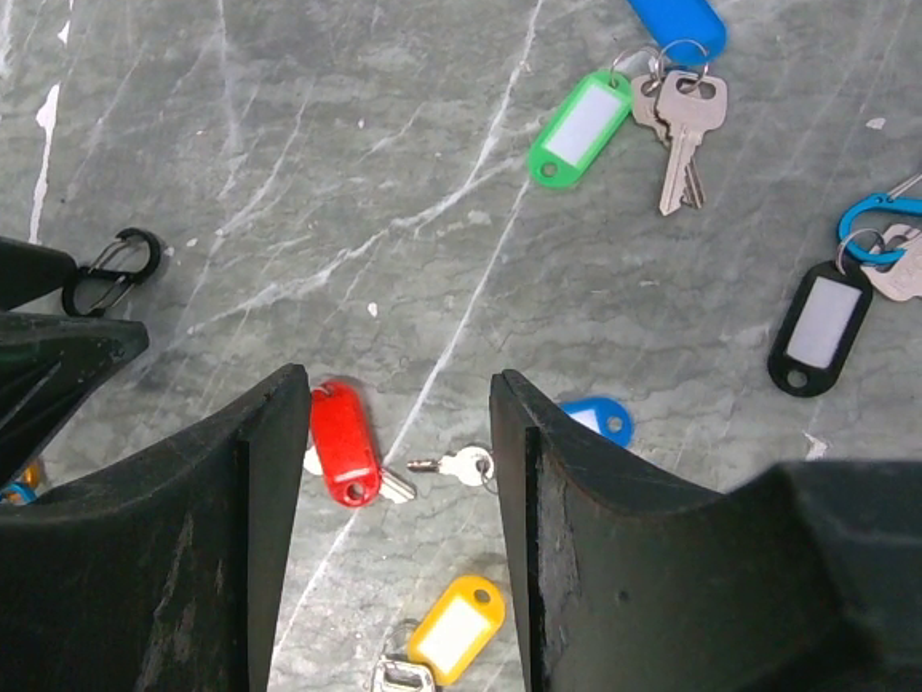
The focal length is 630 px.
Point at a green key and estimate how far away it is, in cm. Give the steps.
Location: (582, 125)
Edges: (539, 183), (620, 76)
Size in the image = √((620 − 539)² + (183 − 76)²) = 134 px
True size ≈ 4.9 cm
Distance = focal length × true size / size in the image = 630 × 4.9 / 134 = 23.0 cm
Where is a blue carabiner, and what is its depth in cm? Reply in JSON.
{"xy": [881, 203], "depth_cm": 21.0}
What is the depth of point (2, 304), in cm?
25.4
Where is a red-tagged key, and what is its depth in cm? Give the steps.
Location: (341, 432)
Edges: (328, 383), (360, 505)
Size in the image = √((360 − 328)² + (505 − 383)²) = 126 px
True size ≈ 4.8 cm
Distance = focal length × true size / size in the image = 630 × 4.8 / 126 = 24.0 cm
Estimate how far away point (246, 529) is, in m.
0.095
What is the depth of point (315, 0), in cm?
26.1
